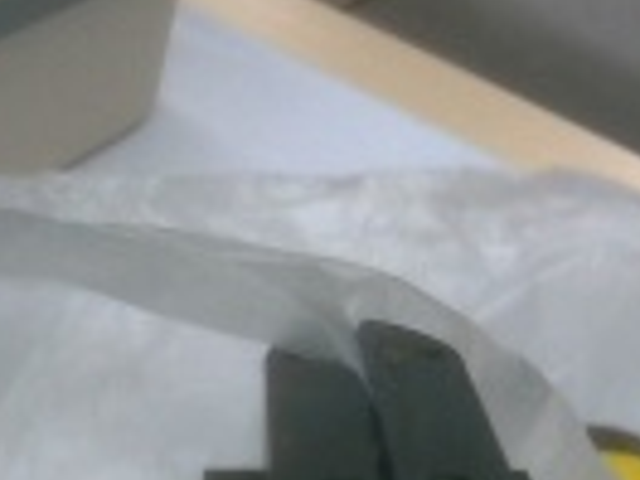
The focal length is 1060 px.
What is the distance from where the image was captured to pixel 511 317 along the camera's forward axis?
290mm

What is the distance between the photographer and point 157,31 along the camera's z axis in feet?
1.294

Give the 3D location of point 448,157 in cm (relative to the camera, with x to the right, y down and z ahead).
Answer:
(5.4, -3.4, 45.9)

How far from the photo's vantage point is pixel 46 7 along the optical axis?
32.2cm

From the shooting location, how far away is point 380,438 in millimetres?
89

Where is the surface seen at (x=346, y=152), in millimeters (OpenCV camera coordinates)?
(10, -35, 444)

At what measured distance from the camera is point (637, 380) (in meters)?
0.287

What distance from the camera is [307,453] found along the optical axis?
0.087 metres

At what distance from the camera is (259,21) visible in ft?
1.785

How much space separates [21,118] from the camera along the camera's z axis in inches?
13.64

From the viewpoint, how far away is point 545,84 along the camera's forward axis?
203.7 centimetres
